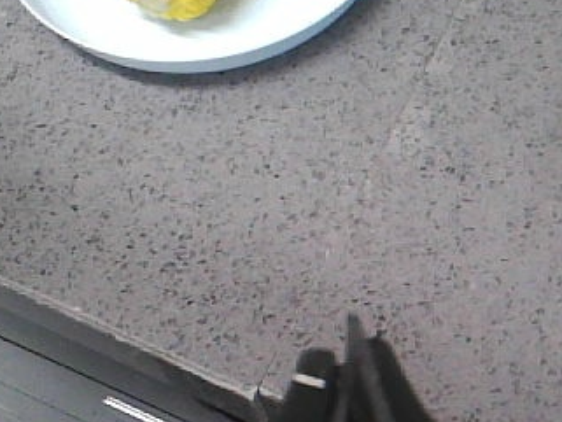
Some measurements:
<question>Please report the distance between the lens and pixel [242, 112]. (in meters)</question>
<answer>0.365 meters</answer>
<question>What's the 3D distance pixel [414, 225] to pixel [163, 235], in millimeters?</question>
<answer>97 millimeters</answer>
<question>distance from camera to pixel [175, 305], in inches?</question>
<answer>12.8 inches</answer>
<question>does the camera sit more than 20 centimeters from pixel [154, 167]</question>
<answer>yes</answer>
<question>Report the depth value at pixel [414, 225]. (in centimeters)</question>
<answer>33.0 centimeters</answer>
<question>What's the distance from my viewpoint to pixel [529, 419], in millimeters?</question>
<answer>290 millimeters</answer>
